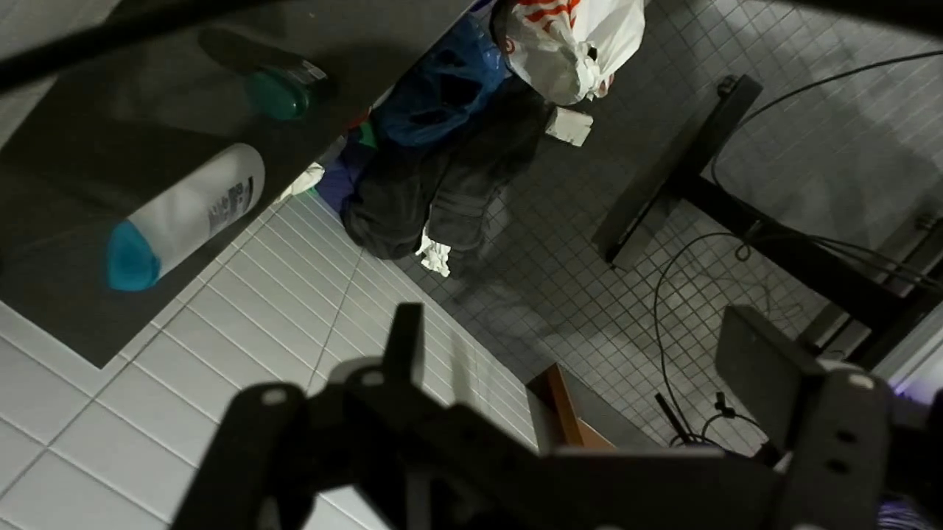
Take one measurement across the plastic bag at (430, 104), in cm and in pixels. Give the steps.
Real size ≈ 33.5 cm
Edge pixels: (394, 141), (492, 43)
Apparent size = √((492 − 394)² + (141 − 43)²) = 139 px
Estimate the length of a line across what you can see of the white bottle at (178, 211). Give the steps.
Real size ≈ 4.6 cm
Edge pixels: (163, 193), (203, 243)
Apparent size = √((203 − 163)² + (243 − 193)²) = 64 px
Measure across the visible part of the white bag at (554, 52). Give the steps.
Real size ≈ 30.2 cm
Edge pixels: (505, 52), (633, 52)
Apparent size = 633 − 505 = 128 px
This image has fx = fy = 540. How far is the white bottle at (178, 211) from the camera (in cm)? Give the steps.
Distance = focal length × real size / apparent size = 540 × 4.6 / 64 = 38.8 cm
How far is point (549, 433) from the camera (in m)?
1.717
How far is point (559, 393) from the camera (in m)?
1.707
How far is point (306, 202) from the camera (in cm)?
145.3
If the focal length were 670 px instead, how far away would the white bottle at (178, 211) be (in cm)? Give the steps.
Distance = focal length × real size / apparent size = 670 × 4.6 / 64 = 48.2 cm
